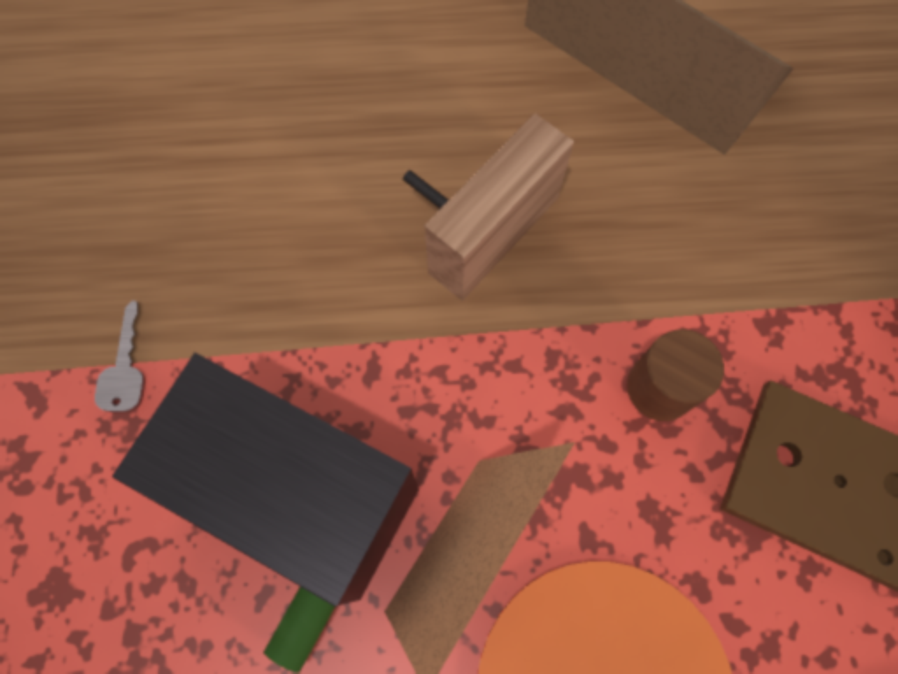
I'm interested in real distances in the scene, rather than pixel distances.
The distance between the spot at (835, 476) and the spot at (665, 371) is 9.2 cm.
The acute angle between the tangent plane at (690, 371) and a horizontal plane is 0°.
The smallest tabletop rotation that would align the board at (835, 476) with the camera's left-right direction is 26°.
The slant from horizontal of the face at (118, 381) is 0°.
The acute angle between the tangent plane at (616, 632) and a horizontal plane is 0°.
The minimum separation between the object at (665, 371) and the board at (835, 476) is 2.5 cm.
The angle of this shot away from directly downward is 18°.
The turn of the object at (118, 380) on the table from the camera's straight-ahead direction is 1°.
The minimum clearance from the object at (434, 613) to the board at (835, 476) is 8.0 cm.
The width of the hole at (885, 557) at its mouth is 0.7 cm.
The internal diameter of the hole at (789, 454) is 1.0 cm.
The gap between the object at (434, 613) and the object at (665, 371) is 6.0 cm.
